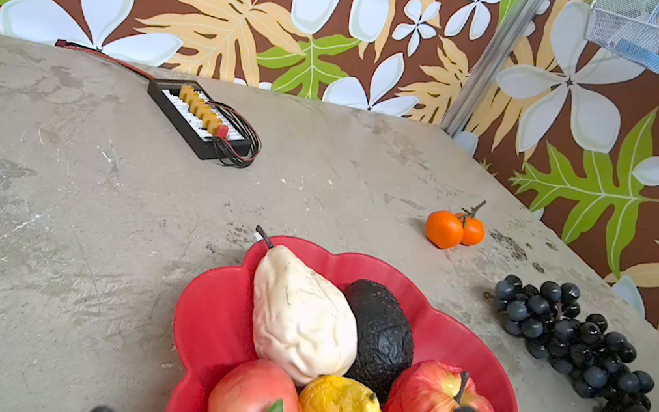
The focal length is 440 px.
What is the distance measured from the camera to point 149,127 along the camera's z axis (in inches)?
18.48

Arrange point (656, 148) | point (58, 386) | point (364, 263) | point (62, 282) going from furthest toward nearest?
1. point (656, 148)
2. point (364, 263)
3. point (62, 282)
4. point (58, 386)

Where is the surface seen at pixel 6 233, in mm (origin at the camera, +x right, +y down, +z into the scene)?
(-230, 19, 291)

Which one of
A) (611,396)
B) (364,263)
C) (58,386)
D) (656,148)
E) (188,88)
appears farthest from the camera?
(656,148)

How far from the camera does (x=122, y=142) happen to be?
16.78 inches

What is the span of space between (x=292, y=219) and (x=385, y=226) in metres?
0.128

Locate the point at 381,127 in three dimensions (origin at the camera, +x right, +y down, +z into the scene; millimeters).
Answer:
(88, -133, 795)

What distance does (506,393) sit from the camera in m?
0.333

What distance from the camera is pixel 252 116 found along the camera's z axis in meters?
0.601

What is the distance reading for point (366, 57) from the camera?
0.798 meters

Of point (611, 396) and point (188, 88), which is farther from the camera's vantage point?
point (188, 88)

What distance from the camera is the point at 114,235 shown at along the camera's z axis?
1.103 feet

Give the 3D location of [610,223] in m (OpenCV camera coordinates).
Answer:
(0.452, 0.024, 0.772)

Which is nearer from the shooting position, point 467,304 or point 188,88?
point 467,304

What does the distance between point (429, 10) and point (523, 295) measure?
529 millimetres

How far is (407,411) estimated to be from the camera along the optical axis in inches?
10.74

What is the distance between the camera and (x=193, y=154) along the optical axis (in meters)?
0.467

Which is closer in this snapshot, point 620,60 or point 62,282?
point 62,282

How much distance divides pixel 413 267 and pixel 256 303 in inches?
9.64

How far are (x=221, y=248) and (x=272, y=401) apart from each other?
0.179 meters

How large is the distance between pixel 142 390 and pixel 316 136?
0.442 meters

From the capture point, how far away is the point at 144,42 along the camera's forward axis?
598 millimetres

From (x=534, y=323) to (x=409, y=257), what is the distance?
13.3 cm
